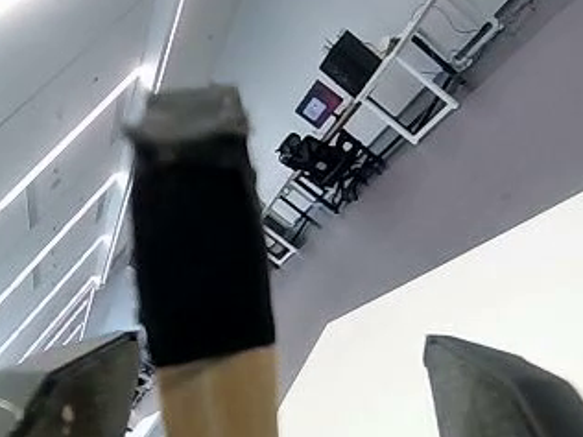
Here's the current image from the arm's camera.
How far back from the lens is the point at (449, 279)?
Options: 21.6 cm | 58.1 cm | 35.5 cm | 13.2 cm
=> 58.1 cm
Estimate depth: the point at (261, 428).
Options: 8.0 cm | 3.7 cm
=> 8.0 cm
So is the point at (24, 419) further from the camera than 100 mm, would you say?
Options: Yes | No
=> No
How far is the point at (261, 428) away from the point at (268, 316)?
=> 1.7 cm
